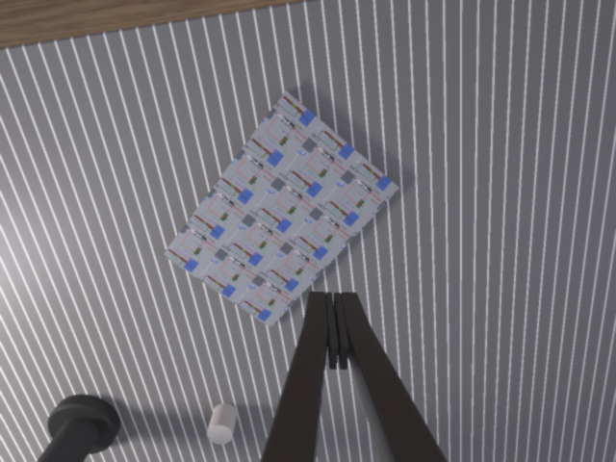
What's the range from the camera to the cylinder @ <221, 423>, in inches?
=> ~19.6 in.
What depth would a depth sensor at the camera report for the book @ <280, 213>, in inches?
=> ~16.7 in.
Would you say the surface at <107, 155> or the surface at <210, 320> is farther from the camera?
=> The surface at <210, 320>.
